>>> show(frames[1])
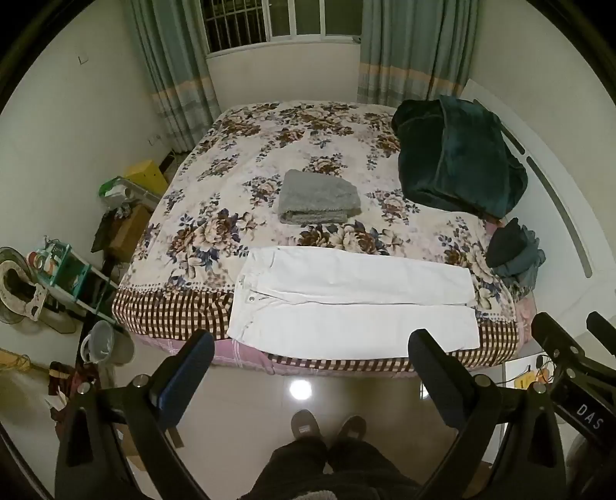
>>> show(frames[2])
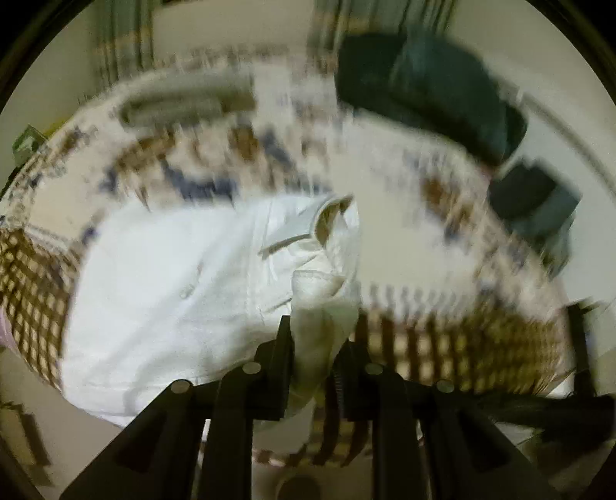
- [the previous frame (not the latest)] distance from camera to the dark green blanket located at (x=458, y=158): 76.9 centimeters
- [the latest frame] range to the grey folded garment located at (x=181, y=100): 35.4 centimeters
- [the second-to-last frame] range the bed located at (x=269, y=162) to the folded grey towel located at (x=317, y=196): 40.5 centimeters
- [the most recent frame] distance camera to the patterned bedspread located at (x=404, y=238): 29.1 centimeters
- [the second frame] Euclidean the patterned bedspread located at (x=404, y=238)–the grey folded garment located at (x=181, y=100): 50.5 centimeters
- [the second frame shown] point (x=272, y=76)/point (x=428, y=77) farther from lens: point (x=272, y=76)
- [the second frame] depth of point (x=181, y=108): 36.7 centimeters
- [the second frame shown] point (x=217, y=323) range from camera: 18.3 centimeters
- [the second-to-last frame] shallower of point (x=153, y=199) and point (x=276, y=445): point (x=276, y=445)
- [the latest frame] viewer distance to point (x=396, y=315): 23.0 centimeters
